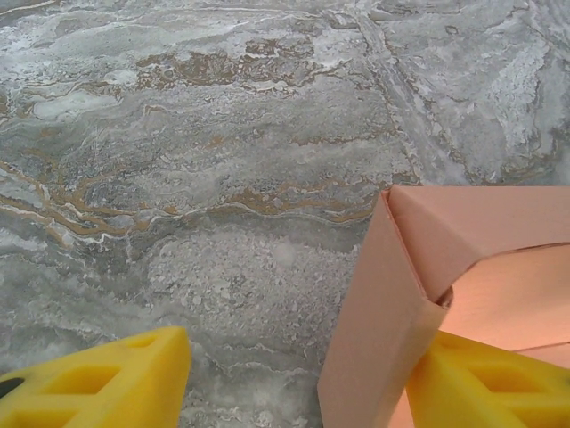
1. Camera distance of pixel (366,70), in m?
0.250 m
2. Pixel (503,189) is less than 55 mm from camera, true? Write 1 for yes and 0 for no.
0
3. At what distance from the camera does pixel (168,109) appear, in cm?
19.7 cm
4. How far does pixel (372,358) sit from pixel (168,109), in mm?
169 mm
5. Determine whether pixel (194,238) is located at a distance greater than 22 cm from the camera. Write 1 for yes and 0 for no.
0
